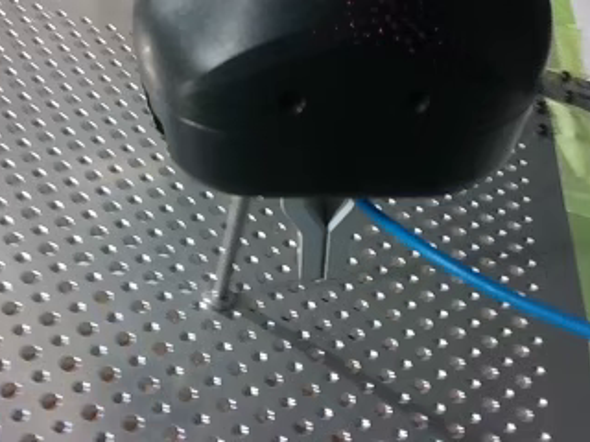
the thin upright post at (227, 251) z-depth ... 0.278 meters.
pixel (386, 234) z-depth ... 0.369 meters.
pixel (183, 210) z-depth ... 0.347 meters.
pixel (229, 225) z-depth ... 0.264 meters.
